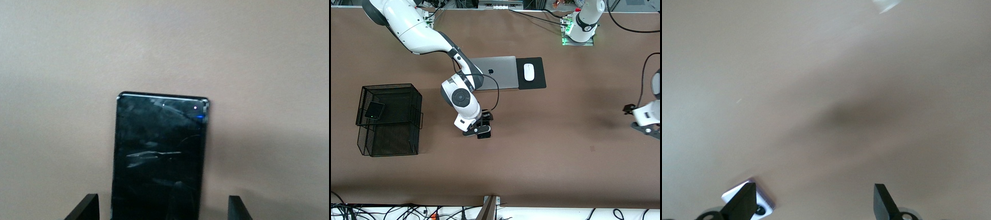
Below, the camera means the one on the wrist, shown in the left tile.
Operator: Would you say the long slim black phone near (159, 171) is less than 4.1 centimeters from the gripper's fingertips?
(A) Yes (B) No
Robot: (A) Yes
